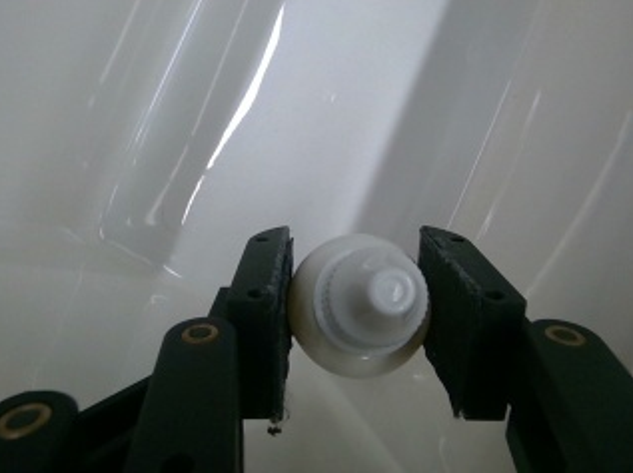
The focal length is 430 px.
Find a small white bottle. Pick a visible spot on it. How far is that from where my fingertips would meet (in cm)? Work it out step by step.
Where the fingertips would meet: pixel (356, 258), depth ≈ 11.2 cm
Small white bottle: pixel (356, 294), depth ≈ 8.1 cm
Ahead = object depth − fingertip depth = 8.1 − 11.2 = -3.1 cm
Right of the fingertips ≈ -0.3 cm
Down from the fingertips ≈ 0.5 cm
Distance = √(ahead² + right² + down²) = √((-3.1)² + (-0.3)² + 0.5²) = 3.2 cm
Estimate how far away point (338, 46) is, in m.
0.206
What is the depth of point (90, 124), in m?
0.206
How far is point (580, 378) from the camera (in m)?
0.059
